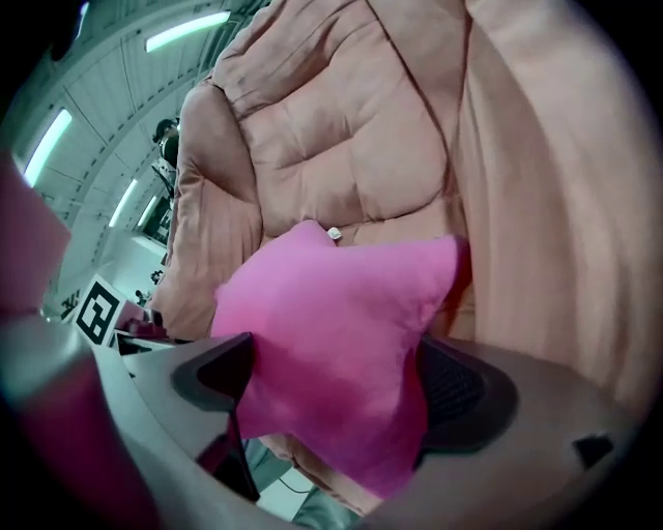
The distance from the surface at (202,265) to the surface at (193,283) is 37 millimeters.
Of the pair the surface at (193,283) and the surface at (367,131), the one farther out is the surface at (193,283).
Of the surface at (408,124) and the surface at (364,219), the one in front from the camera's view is the surface at (408,124).
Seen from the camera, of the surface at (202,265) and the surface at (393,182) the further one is the surface at (202,265).
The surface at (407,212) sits 185 millimeters from the camera.
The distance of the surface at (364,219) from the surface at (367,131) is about 130 millimeters.
